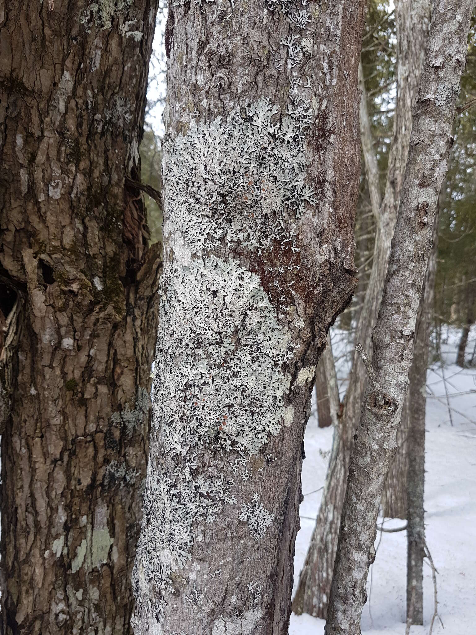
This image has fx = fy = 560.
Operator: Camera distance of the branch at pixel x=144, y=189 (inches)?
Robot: 32.7
